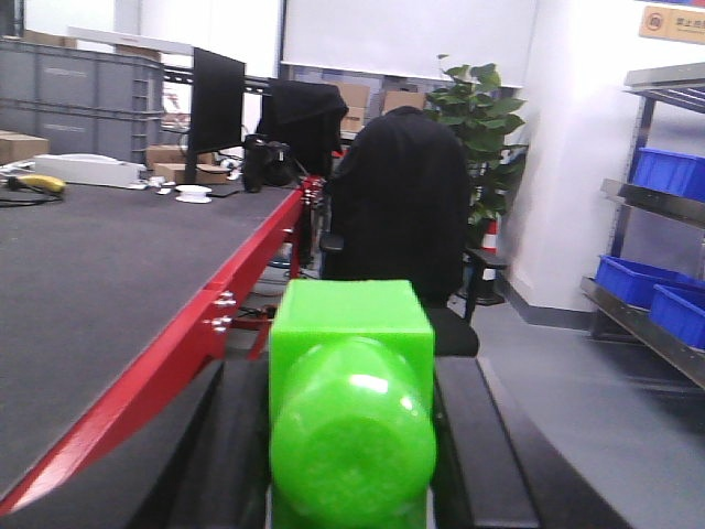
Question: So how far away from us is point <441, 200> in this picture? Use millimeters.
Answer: Approximately 2066 mm

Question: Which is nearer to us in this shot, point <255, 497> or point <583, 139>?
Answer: Point <255, 497>

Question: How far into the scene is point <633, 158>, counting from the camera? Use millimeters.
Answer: Approximately 2748 mm

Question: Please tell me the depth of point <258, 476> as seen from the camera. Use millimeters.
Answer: Approximately 92 mm

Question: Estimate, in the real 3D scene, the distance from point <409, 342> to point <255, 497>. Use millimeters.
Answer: Approximately 36 mm

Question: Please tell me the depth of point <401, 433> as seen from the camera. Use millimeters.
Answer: Approximately 83 mm

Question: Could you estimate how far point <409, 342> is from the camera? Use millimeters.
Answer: Approximately 96 mm

